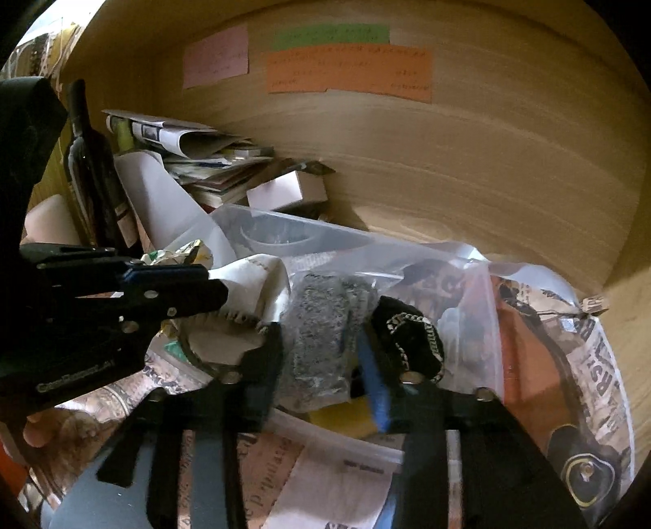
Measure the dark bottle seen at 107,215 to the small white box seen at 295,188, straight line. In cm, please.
23.7 centimeters

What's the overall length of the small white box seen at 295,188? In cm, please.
9.3 centimeters

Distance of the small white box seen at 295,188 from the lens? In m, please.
0.256 meters

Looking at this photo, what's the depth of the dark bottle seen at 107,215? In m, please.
0.220 meters

